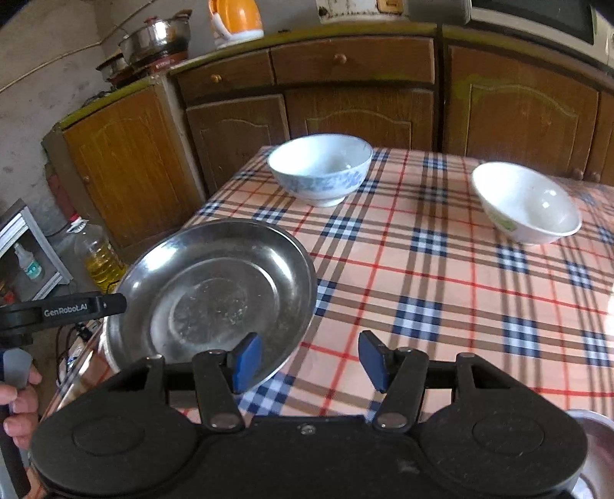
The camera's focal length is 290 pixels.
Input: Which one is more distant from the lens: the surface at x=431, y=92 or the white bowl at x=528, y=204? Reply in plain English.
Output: The surface at x=431, y=92 is further away.
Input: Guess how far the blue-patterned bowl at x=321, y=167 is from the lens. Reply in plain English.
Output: 38.5 cm from the camera.
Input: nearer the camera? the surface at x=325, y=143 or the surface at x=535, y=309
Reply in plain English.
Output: Looks like the surface at x=535, y=309.
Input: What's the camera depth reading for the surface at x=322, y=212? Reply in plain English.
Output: Around 35.8 cm.
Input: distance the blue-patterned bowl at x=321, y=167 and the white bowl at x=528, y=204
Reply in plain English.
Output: approx 29.6 cm
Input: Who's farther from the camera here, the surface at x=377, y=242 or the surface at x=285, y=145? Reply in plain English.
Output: Probably the surface at x=285, y=145.
